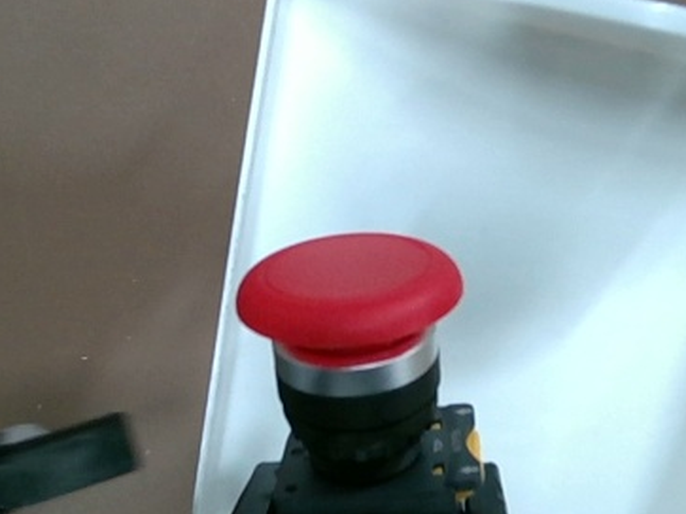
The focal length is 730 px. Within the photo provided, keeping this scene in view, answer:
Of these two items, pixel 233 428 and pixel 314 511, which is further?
pixel 233 428

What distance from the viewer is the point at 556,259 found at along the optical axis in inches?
7.22

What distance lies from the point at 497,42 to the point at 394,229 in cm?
5.3

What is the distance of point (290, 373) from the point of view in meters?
0.127

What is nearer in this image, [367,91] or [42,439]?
[367,91]

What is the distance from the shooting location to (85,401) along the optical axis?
0.381 meters

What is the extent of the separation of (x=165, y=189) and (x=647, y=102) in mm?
242

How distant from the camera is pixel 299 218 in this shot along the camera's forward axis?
183 millimetres

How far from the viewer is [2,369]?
37.5cm

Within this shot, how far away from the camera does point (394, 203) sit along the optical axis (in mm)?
182

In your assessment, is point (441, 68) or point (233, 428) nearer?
point (441, 68)

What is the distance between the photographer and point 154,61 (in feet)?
1.077

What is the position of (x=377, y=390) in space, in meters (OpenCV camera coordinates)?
(0.006, 0.022, 0.124)

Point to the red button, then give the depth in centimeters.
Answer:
(348,291), 12.5 centimeters

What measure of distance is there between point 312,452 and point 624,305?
0.098m

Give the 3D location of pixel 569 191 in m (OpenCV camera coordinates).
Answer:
(0.056, -0.016, 0.175)

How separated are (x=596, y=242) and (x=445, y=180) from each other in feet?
0.137

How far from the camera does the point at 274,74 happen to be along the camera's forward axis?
172 millimetres
